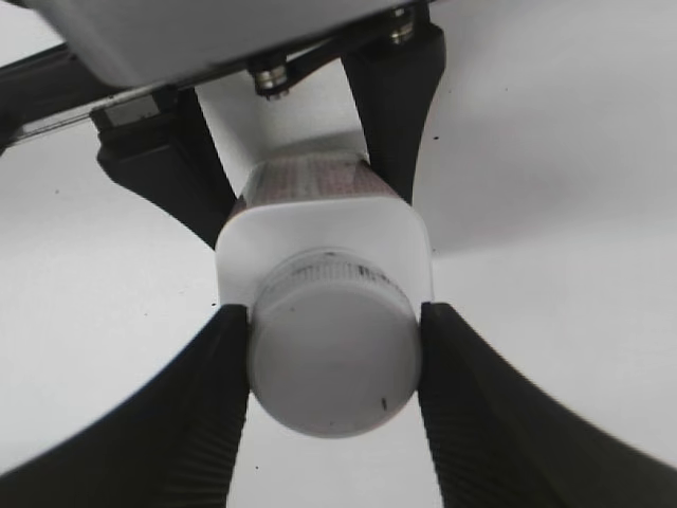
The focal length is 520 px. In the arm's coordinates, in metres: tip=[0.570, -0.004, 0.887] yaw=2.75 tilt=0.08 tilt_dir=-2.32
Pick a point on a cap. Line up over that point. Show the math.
Cap: at (333, 364)
Going straight down, the gripper lands at: (335, 343)
Error right in the image ≈ -0.001 m
Error up in the image ≈ 0.002 m
Image right, in the arm's axes = (cos(yaw), sin(yaw)) = (cos(2.75), sin(2.75)) = (-0.924, 0.382)
Image up, in the arm's axes = (-sin(yaw), cos(yaw)) = (-0.382, -0.924)
Move = error right × image right + error up × image up = -0.001 × (-0.924, 0.382) + 0.002 × (-0.382, -0.924) = (0.000, -0.002) m
New position = tip + move = (0.570, -0.004) + (0.000, -0.002) = (0.570, -0.006) m
Length of the move = √(0.000² + (-0.002)²) = 0.002 m
Lined up to begin with (within 0.02 m)? 0.002 < 0.02, so yes
